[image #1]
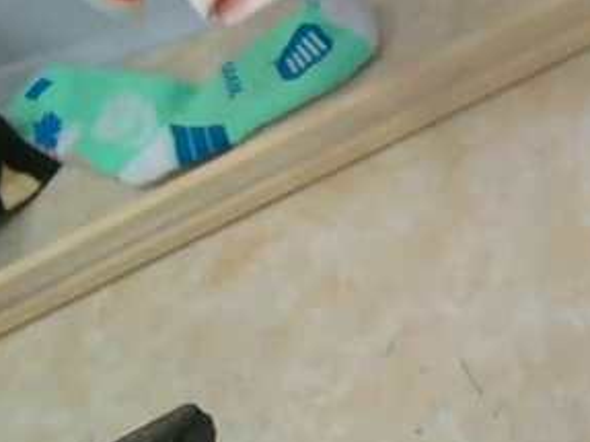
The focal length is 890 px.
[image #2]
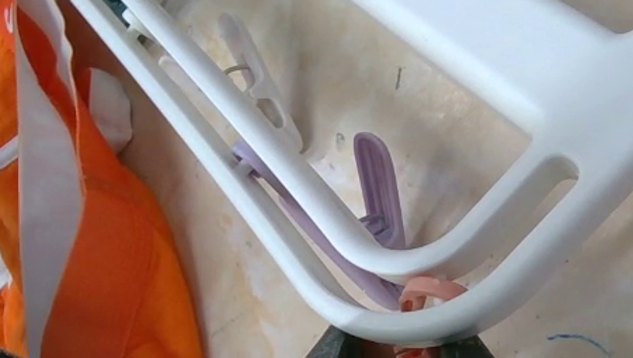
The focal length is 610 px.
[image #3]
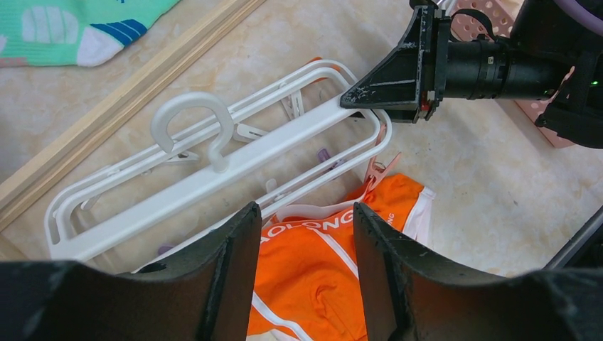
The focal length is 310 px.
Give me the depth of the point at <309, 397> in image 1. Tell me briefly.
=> 50.6 centimetres or so.
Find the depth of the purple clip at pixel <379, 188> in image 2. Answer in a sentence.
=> The camera is 18.4 centimetres from the purple clip at pixel <379, 188> in image 2.
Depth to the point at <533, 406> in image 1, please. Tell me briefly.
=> About 42.4 centimetres.
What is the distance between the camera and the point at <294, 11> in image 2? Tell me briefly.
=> Roughly 24.4 centimetres from the viewpoint.
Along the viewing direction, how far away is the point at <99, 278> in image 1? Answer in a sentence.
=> It's 65.4 centimetres away.
